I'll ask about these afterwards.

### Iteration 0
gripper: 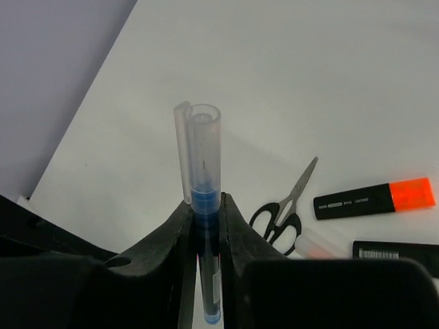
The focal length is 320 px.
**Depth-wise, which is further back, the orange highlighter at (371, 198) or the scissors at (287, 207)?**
the scissors

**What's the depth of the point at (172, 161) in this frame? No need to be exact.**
approx. 45 centimetres


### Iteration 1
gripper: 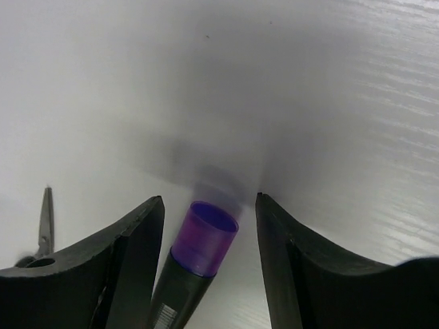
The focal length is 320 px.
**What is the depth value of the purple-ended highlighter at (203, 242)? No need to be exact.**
approx. 15 centimetres

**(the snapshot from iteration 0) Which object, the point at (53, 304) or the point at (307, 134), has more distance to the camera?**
the point at (307, 134)

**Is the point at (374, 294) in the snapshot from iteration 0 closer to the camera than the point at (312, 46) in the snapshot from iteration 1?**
yes

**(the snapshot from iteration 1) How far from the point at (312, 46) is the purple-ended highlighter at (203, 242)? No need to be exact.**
approx. 10 centimetres

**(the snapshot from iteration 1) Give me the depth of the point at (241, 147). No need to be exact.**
approx. 15 centimetres

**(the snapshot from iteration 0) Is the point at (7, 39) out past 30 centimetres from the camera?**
yes

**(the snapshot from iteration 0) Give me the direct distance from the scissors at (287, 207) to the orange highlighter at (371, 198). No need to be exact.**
approx. 9 centimetres

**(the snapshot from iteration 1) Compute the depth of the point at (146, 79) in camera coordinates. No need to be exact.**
approx. 15 centimetres

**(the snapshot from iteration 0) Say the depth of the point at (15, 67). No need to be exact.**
approx. 52 centimetres

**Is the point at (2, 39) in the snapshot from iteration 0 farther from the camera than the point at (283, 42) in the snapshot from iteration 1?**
yes

